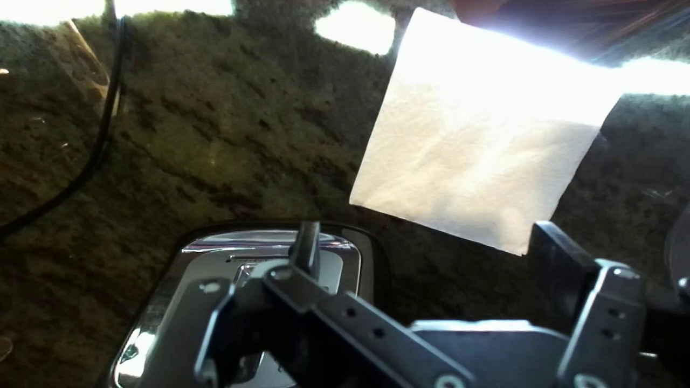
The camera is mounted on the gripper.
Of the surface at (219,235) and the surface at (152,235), the surface at (152,235) is lower.
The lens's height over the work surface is 11.6 inches.
